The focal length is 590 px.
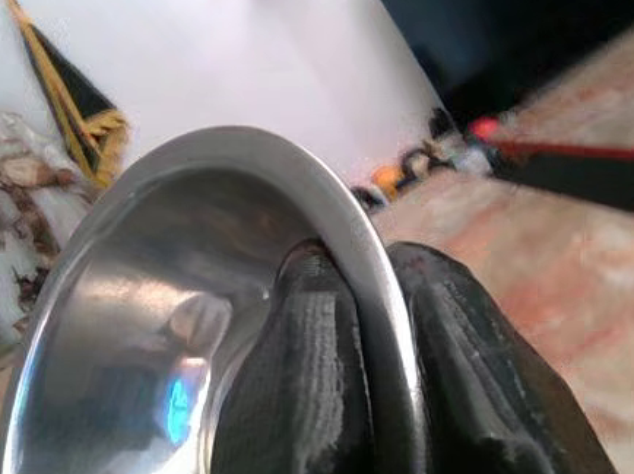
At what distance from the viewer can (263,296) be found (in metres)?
0.144

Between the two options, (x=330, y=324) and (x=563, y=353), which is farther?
(x=563, y=353)

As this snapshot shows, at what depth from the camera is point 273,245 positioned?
5.12 inches

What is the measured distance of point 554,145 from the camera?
87.0cm

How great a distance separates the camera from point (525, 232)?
0.657m

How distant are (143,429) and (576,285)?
44.0cm

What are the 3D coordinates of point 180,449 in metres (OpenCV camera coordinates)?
(-0.035, 0.054, 0.149)

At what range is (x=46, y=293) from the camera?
0.484 feet

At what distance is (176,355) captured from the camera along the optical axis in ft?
0.494

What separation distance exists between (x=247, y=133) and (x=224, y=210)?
0.96 inches

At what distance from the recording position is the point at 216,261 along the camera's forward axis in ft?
0.462

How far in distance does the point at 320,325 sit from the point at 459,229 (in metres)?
0.744

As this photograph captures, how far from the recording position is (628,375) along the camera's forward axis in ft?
1.234

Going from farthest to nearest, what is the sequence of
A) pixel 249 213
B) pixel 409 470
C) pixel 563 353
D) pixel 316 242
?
pixel 563 353 > pixel 249 213 > pixel 316 242 > pixel 409 470

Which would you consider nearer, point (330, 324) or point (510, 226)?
point (330, 324)

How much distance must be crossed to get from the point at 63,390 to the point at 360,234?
0.329 feet

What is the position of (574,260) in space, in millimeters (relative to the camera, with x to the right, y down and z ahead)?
(233, 21, 540)

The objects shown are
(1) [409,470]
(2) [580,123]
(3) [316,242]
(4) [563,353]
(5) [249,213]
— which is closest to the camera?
(1) [409,470]

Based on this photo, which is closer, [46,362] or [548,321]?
[46,362]

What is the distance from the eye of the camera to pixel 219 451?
6.4 cm

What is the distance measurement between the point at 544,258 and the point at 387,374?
21.55 inches

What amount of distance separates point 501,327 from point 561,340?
417 millimetres

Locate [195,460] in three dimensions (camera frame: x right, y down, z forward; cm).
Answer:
(-3.1, 5.6, 14.9)
